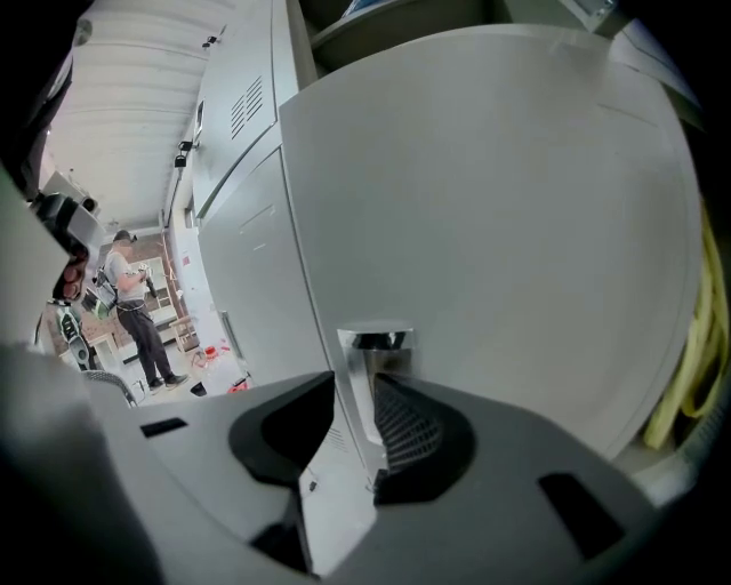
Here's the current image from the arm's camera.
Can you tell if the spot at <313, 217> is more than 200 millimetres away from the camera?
No.
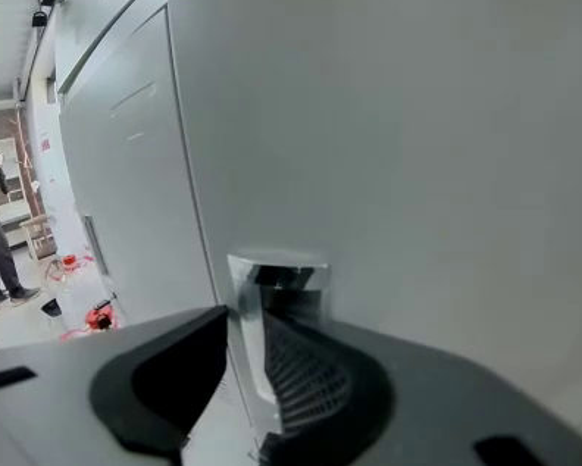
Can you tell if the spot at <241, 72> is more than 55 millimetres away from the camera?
Yes.
